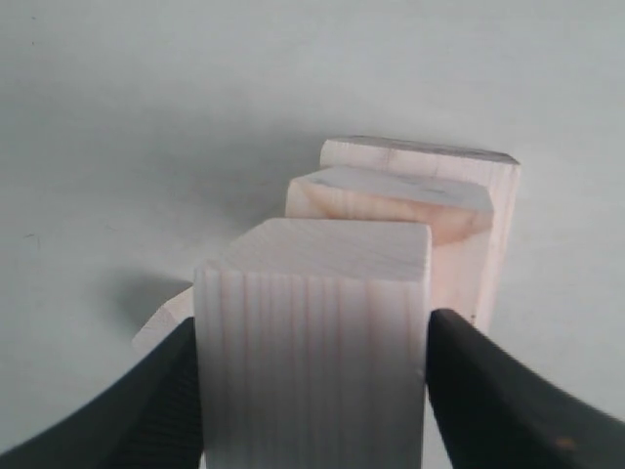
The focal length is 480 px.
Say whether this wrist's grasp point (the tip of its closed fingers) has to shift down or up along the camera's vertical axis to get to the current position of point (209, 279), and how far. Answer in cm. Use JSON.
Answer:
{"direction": "up", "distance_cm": 2.1}

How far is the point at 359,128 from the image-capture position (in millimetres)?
280

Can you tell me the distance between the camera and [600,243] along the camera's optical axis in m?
0.25

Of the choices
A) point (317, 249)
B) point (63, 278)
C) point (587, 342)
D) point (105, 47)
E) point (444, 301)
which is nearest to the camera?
point (317, 249)

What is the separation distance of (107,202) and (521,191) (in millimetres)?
270

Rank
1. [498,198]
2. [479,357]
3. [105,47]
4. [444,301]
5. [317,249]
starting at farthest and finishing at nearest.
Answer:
[105,47]
[498,198]
[444,301]
[317,249]
[479,357]

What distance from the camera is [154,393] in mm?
84

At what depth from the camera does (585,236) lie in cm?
25.5

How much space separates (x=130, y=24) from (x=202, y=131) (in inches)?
3.26

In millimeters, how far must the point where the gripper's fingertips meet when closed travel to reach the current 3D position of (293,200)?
50

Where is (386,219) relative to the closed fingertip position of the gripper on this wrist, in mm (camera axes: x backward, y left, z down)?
(-23, -21, -33)

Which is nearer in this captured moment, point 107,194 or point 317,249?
point 317,249

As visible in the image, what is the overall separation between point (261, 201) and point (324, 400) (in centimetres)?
21.8

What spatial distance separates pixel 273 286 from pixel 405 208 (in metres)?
0.06

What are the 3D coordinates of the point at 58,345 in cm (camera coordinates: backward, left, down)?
(-38.1, 19.8, 10.2)

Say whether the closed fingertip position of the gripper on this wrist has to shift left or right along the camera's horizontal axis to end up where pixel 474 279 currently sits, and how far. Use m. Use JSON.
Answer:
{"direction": "right", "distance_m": 0.045}

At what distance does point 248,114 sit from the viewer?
299 mm

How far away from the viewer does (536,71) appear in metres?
0.25

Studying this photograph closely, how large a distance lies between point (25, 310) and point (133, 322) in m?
0.10

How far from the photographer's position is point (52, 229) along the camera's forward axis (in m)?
0.36

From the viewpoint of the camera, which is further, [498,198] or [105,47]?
[105,47]

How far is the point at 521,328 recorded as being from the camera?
0.27m

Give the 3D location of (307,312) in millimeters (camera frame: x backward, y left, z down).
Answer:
(-95, 1, 19)

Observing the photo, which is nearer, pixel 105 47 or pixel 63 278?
pixel 105 47

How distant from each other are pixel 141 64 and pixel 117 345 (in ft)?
0.67

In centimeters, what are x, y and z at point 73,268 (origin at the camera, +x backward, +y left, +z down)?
(-36.2, 17.7, 3.9)

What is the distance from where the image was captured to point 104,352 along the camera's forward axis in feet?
1.21
